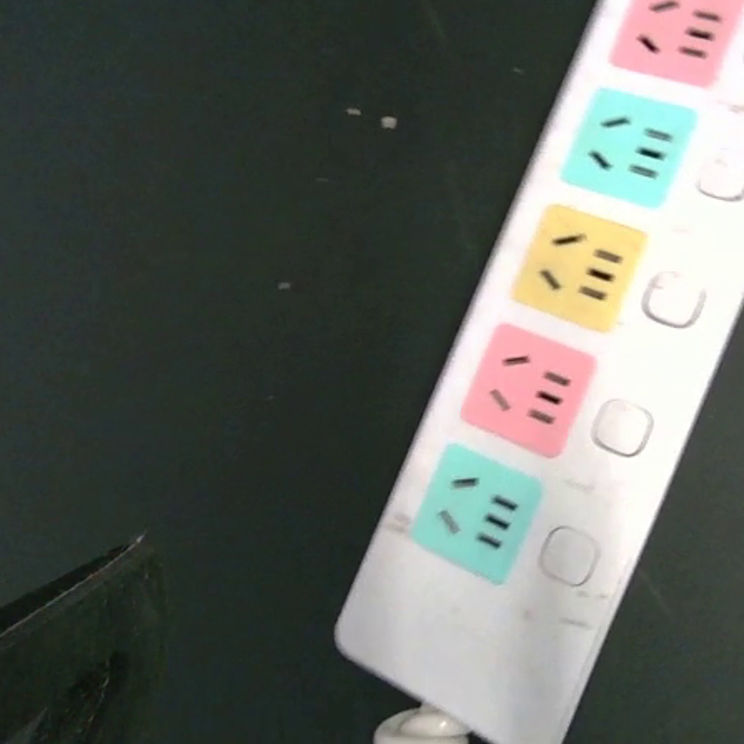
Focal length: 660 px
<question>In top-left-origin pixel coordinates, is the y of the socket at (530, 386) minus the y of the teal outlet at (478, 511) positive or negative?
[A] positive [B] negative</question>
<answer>[B]</answer>
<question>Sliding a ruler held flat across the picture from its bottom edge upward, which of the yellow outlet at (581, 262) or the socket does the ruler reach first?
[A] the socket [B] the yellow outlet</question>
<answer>[A]</answer>
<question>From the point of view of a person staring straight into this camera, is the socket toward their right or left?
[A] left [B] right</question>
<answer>[A]</answer>
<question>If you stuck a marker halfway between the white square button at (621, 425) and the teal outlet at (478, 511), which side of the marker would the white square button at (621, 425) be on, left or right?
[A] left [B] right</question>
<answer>[B]</answer>
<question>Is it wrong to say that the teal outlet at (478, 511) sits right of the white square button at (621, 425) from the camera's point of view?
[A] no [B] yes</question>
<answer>[B]</answer>
